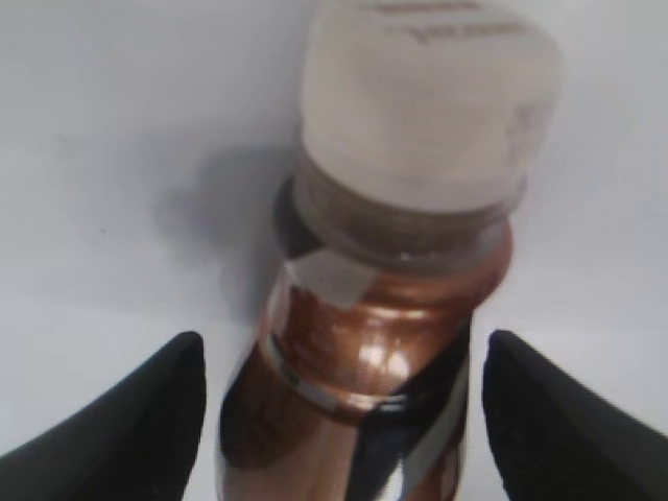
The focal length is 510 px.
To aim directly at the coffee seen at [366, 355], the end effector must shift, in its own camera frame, up.
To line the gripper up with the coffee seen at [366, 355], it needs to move 0.1 inches right.
